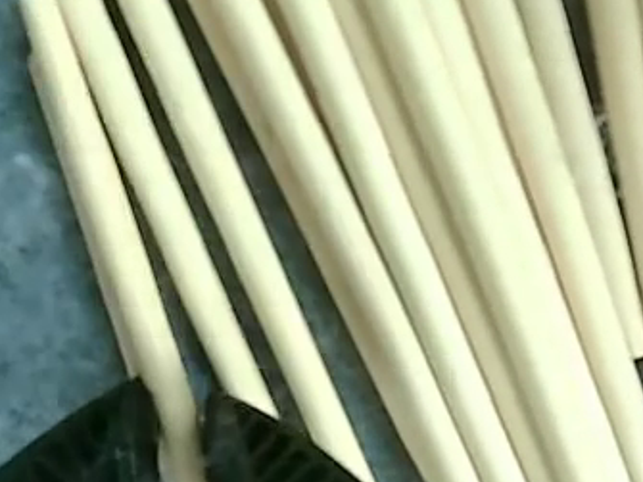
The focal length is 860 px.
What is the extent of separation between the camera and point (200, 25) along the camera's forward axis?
0.110 m

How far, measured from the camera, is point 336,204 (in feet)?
0.367

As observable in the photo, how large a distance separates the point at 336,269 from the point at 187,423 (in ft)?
0.101

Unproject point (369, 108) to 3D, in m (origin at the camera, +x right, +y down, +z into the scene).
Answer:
(0.006, -0.017, 0.110)

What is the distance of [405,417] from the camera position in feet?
0.406

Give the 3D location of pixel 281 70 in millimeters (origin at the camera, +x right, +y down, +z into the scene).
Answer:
(-5, -21, 106)

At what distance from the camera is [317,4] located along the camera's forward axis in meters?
0.104

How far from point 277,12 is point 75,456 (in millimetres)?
59

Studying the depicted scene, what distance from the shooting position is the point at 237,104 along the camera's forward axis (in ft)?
0.373

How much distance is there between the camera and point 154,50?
4.24 inches

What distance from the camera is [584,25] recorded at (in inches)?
4.52

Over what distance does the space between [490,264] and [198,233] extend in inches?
1.53

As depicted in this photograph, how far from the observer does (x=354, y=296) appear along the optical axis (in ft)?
0.383

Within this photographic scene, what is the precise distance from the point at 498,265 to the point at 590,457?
0.102ft

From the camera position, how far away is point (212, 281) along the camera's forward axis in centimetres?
11.8

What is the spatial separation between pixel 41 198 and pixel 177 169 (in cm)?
1.9

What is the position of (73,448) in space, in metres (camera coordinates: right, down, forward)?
(-0.030, 0.025, 0.101)
